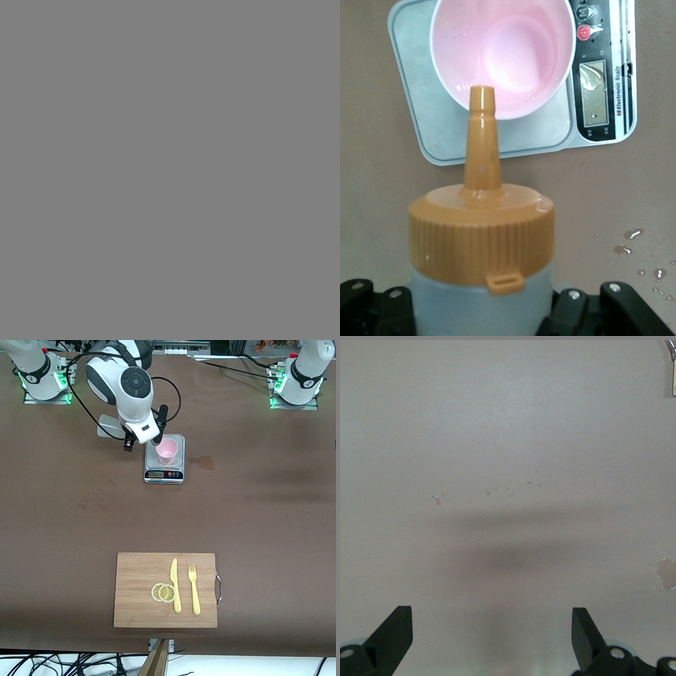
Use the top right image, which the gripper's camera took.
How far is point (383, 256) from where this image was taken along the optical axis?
35.8 centimetres

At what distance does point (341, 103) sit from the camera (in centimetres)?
29.7

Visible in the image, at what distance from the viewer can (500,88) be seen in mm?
211

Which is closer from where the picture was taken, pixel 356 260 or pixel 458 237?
pixel 458 237

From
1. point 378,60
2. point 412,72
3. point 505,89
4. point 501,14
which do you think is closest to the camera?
point 501,14

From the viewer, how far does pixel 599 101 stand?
234mm

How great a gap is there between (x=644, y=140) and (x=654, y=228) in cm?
9.8

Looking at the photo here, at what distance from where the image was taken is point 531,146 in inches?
9.48

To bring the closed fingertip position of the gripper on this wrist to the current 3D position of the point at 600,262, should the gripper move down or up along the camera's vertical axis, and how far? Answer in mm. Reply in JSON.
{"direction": "down", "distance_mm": 47}

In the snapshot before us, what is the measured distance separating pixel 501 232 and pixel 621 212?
7.97 inches

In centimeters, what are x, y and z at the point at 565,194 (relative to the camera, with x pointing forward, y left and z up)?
(28.9, -6.1, -2.9)

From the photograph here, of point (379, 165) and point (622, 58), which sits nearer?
point (622, 58)

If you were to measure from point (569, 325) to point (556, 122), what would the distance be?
0.545 ft

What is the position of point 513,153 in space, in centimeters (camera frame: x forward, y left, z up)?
(24.6, -0.5, 1.4)

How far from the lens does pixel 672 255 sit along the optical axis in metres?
0.29

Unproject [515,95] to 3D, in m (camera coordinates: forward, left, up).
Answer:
(0.206, -0.006, 0.055)

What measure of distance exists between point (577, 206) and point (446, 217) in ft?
0.72

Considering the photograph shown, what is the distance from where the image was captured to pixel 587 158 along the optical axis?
272 millimetres

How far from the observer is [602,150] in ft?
0.88

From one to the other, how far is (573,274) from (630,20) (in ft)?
0.87

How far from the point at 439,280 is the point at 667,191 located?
0.845ft

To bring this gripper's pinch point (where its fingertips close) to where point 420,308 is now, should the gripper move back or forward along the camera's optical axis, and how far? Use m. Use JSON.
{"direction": "back", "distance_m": 0.071}

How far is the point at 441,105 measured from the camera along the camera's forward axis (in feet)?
0.79

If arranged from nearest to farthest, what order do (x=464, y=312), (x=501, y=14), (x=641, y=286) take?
(x=464, y=312) < (x=501, y=14) < (x=641, y=286)

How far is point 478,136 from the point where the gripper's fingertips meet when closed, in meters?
0.10

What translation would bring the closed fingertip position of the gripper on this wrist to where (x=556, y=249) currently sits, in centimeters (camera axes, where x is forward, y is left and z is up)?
(14.8, -6.4, -3.4)

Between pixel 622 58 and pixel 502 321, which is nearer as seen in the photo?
pixel 502 321
